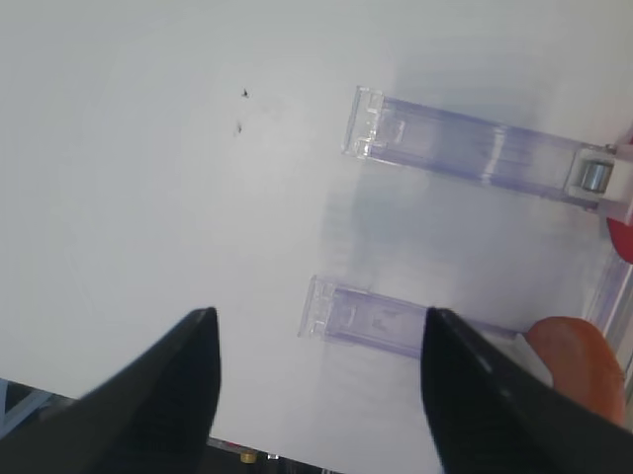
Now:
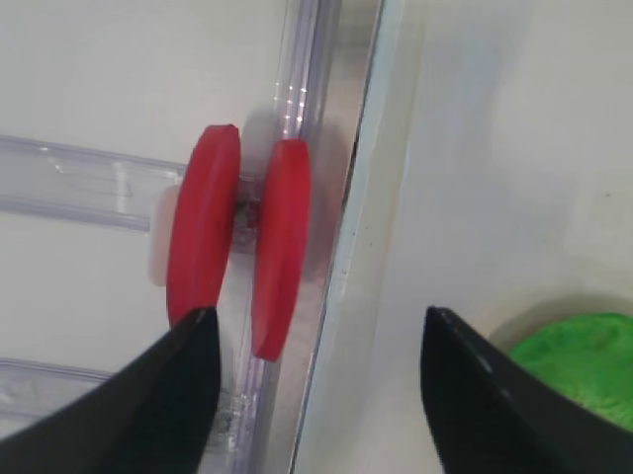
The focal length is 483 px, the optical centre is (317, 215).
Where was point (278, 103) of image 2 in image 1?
out of view
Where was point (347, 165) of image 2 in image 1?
out of view
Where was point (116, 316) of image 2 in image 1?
[490, 266]
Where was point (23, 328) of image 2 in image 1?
[409, 270]
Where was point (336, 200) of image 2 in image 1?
out of view
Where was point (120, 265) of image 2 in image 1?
[504, 222]
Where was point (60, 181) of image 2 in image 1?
[474, 148]
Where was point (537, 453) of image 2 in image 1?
on the gripper
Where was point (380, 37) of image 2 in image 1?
out of view
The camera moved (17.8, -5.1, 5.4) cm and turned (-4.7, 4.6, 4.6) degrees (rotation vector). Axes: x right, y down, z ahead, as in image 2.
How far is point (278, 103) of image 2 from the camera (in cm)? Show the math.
Match in image 1: out of view, so can't triangulate
Depth ≈ 21.2 cm
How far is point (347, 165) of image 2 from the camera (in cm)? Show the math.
Match in image 1: out of view, so can't triangulate
Depth ≈ 22.0 cm
